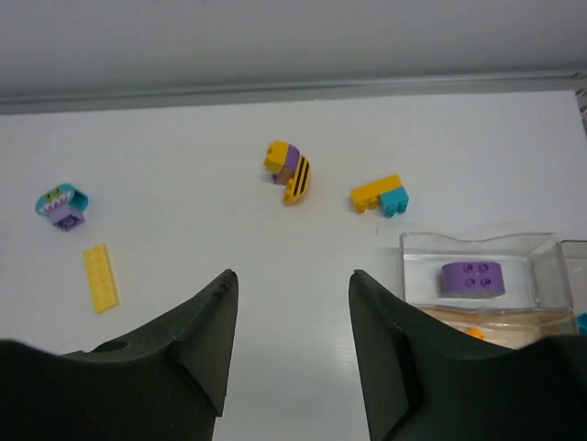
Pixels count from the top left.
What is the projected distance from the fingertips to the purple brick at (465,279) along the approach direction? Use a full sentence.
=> To be level with the purple brick at (465,279), the gripper must still advance 12.8 centimetres.
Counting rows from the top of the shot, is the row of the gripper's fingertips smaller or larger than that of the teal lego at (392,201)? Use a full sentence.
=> The row number is larger for the gripper's fingertips.
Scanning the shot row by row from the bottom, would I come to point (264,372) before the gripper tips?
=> Yes.
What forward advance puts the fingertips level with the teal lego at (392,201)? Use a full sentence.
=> Moving straight along its axis, the tool tip reaches the level of the teal lego at (392,201) after 23.1 centimetres.
